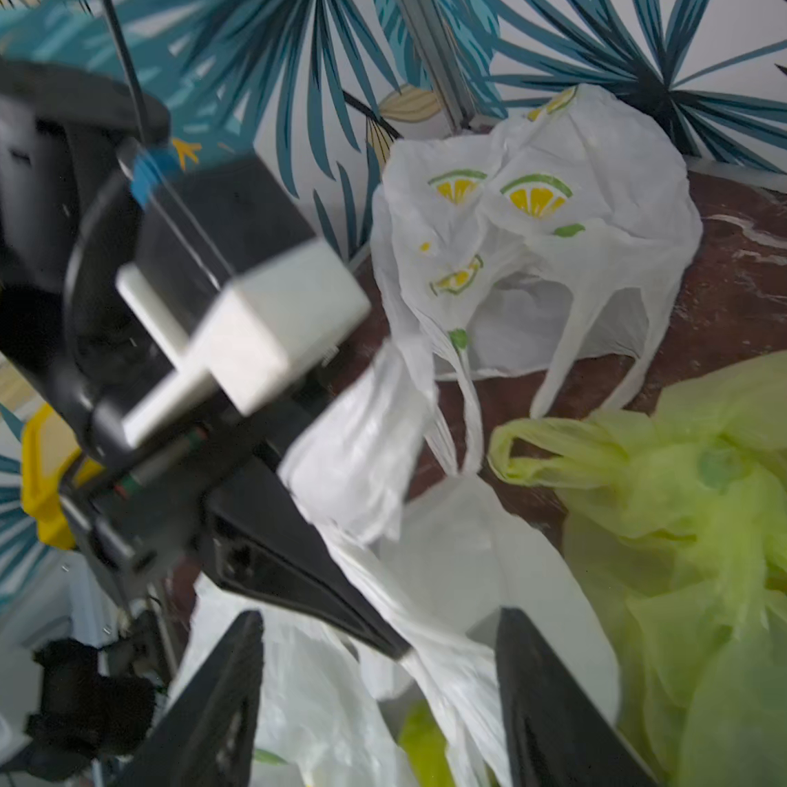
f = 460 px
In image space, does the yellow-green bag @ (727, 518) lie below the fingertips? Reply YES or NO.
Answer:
NO
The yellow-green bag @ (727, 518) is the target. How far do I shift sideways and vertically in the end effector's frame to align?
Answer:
right 0.156 meters / down 0.062 meters
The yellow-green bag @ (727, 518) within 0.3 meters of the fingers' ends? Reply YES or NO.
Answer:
YES
